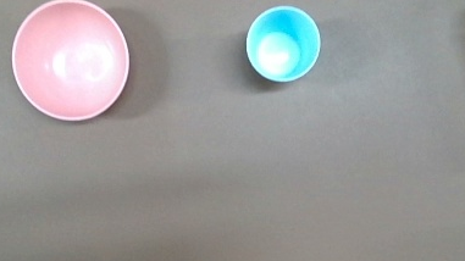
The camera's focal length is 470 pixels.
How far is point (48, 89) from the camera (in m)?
0.568
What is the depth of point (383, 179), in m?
0.581
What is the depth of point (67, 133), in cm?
59.6
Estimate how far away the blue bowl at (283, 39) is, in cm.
51.3
